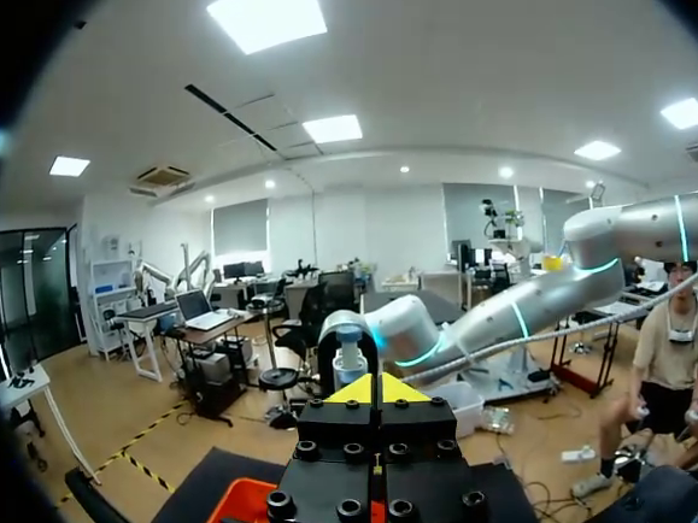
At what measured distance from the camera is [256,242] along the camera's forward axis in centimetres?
519.8

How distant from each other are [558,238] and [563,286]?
18.555 feet

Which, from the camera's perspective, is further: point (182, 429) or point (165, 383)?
point (165, 383)

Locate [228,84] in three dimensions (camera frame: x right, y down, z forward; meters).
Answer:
(-1.012, -1.439, 1.539)

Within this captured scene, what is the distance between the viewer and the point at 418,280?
345.1 cm

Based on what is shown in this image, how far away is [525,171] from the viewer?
3406 mm

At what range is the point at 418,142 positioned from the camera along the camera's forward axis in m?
3.08

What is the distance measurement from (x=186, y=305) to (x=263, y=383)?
0.89m

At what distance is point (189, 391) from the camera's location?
1.93 m

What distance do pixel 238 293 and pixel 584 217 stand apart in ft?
17.30

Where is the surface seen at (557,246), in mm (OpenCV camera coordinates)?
(4440, -419, 4159)

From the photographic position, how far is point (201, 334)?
1528 millimetres

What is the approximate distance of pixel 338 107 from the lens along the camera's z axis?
2.20 meters

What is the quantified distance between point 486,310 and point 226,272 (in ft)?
18.94

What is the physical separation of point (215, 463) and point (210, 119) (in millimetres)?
2700

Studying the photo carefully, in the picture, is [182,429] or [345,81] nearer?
[182,429]

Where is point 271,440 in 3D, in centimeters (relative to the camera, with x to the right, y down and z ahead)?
(-55.8, 118.7, 136.4)

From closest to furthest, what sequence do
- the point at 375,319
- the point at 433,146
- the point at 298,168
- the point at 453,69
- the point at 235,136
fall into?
the point at 375,319 < the point at 453,69 < the point at 235,136 < the point at 433,146 < the point at 298,168

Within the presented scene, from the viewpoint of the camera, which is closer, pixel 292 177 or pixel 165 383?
pixel 165 383

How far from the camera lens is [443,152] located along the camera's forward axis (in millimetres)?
3120

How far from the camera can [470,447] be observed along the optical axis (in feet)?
3.62

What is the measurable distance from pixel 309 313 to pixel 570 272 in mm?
2133

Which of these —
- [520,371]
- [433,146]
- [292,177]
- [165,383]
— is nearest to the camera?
[520,371]
